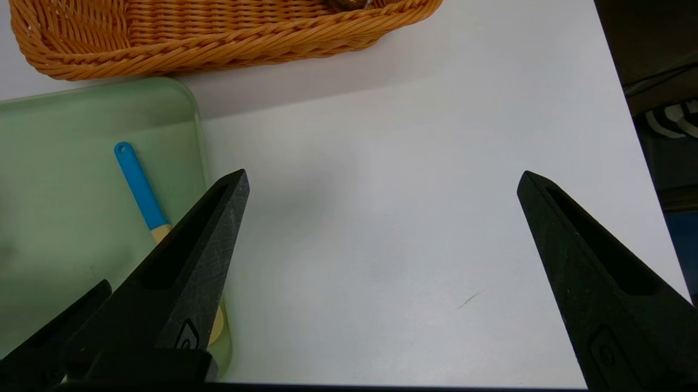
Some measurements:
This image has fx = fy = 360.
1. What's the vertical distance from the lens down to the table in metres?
0.313
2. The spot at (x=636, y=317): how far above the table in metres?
0.248
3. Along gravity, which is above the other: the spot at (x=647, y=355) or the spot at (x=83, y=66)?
spot at (x=647, y=355)
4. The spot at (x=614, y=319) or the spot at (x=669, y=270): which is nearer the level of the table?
spot at (x=669, y=270)
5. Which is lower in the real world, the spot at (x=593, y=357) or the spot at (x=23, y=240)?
spot at (x=23, y=240)
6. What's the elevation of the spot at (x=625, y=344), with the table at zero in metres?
0.246
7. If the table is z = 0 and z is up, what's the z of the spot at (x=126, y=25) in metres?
0.016
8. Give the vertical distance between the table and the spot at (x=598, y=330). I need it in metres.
0.237
